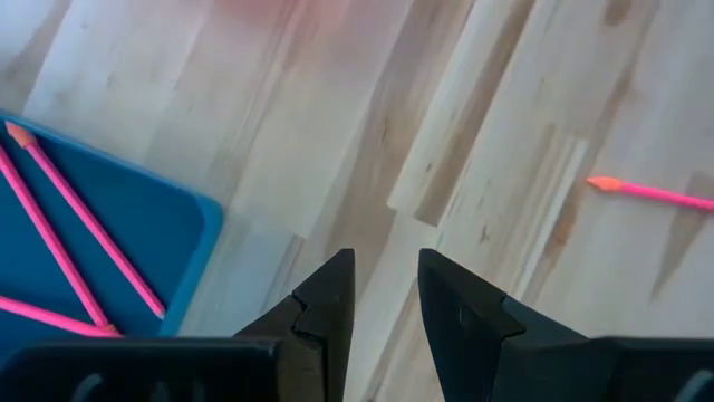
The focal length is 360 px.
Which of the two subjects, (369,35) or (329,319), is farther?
(369,35)

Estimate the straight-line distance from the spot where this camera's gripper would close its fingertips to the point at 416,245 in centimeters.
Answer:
17.7

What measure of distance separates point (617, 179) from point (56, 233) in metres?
0.434

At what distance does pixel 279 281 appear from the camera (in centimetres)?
27.6

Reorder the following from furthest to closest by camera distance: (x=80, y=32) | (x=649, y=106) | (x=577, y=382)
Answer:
(x=649, y=106), (x=80, y=32), (x=577, y=382)

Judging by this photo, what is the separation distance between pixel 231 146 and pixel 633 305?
0.350m

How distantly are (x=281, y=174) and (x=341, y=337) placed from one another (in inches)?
8.25

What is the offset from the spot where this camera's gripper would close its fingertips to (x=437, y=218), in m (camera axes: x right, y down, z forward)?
(0.051, -0.008, 0.174)

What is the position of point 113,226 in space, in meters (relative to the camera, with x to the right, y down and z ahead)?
(-0.181, 0.016, 0.263)

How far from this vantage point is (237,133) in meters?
0.270

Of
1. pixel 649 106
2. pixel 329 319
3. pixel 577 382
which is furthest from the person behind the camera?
pixel 649 106

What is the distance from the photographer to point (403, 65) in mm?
278

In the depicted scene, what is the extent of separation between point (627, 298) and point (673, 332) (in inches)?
2.02

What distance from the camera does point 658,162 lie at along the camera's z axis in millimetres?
297

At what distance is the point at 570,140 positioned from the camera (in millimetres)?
290

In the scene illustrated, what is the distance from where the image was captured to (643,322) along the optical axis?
11.82 inches

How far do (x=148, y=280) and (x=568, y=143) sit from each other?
34.3 cm

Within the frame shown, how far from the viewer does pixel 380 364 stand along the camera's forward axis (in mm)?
284

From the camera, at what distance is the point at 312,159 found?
27.5 cm

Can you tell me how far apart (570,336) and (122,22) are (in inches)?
12.89

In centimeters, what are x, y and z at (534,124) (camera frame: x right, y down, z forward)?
(14.0, -6.4, 28.7)

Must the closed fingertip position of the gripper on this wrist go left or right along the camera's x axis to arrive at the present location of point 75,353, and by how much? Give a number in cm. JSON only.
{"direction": "left", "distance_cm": 3.8}

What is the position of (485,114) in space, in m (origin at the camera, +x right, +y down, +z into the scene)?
(0.100, -0.071, 0.284)

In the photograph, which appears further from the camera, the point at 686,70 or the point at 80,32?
the point at 686,70

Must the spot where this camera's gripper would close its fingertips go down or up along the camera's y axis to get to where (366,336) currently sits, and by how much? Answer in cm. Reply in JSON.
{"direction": "down", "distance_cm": 8.4}

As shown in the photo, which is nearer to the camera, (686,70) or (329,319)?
(329,319)

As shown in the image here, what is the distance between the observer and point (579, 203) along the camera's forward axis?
29.2 cm
